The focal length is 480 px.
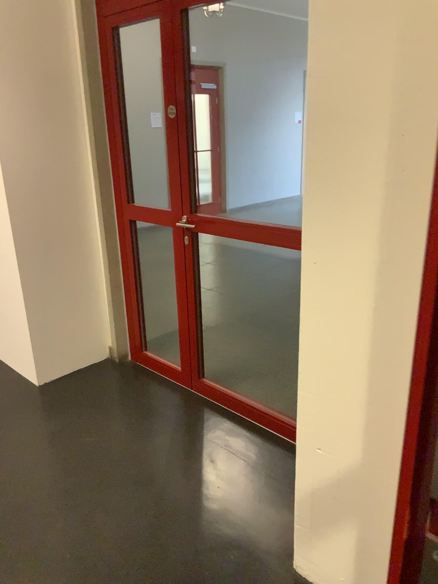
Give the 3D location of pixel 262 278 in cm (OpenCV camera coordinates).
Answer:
(45, -7, 495)

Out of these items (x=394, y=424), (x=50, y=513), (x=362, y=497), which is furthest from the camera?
(x=50, y=513)

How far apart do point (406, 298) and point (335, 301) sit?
21 cm

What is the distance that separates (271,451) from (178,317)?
2.99ft

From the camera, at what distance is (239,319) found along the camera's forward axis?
400 cm

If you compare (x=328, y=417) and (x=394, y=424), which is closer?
(x=394, y=424)

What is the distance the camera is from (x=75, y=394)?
2.94 meters

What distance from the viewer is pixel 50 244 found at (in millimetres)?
2928

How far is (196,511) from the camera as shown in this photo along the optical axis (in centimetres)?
203

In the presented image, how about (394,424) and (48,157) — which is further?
(48,157)

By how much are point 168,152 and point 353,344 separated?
1.68 m

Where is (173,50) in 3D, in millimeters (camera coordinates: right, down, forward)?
(-226, -1189, 2445)

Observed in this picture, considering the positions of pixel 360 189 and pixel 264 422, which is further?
pixel 264 422

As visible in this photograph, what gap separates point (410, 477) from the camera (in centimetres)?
40

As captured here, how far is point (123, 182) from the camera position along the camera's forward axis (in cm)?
291

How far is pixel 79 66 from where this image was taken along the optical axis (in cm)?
283

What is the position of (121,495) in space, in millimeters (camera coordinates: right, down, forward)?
(-426, 919, 2125)

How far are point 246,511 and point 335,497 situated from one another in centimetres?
62

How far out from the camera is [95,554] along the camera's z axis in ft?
6.01

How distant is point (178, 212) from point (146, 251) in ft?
3.26

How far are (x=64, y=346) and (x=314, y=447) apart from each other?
6.87 ft

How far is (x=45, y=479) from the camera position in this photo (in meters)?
2.23

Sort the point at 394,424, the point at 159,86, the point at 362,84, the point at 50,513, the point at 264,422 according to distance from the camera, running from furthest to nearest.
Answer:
the point at 159,86 → the point at 264,422 → the point at 50,513 → the point at 394,424 → the point at 362,84
